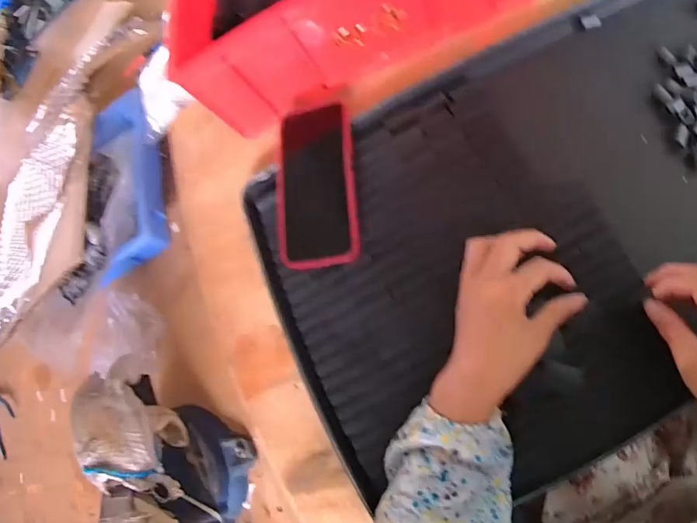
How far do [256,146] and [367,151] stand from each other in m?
0.16

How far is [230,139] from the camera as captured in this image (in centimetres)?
56.5

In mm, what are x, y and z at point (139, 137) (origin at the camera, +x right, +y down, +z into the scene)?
(-290, -147, 591)

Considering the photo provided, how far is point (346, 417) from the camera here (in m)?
0.43

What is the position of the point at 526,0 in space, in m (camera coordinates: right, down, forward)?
(0.186, -0.286, 0.442)

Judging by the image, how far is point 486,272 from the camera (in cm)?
35.5

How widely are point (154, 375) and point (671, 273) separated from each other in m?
0.55

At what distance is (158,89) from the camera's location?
1.934 feet

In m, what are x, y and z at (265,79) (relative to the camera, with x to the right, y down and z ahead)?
(-0.095, -0.183, 0.476)

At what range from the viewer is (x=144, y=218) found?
1.783ft

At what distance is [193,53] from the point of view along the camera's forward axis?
0.44 metres

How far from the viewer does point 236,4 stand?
514 millimetres

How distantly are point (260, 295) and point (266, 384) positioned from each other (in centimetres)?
9.4

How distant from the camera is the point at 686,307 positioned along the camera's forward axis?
11.10 inches

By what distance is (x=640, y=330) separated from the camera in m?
0.34
